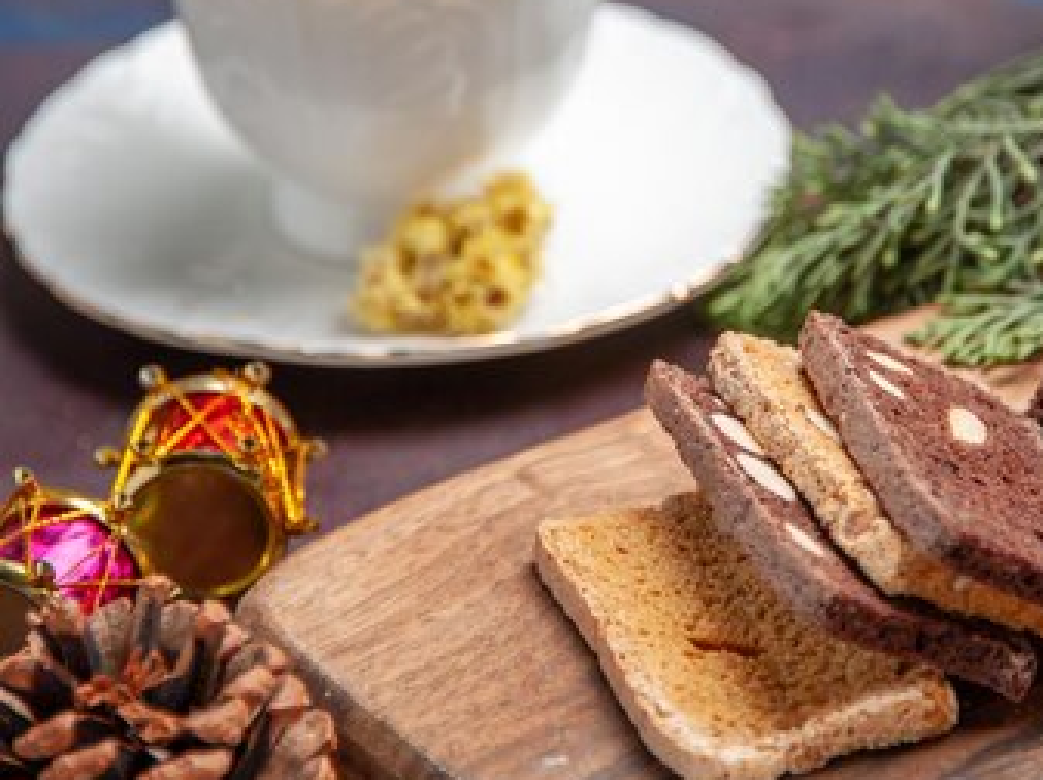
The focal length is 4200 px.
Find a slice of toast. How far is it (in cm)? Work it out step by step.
Pixel: (722, 651)
Edges: (540, 540), (908, 744)
Apparent size = sqrt((908 - 540)^2 + (744 - 540)^2) = 421 px
Actual size ≈ 6.4 cm
Distance from the camera = focal length * actual size / apparent size = 4200 * 6.4 / 421 = 63.8 cm
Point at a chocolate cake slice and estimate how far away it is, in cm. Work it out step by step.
Pixel: (809, 546)
Edges: (648, 400), (1019, 697)
Apparent size = sqrt((1019 - 648)^2 + (697 - 400)^2) = 475 px
Actual size ≈ 7.2 cm
Distance from the camera = focal length * actual size / apparent size = 4200 * 7.2 / 475 = 63.7 cm
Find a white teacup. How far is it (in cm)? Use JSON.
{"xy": [376, 23], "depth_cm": 74.9}
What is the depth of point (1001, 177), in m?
0.751
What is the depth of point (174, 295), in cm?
76.2
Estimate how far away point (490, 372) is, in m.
0.764
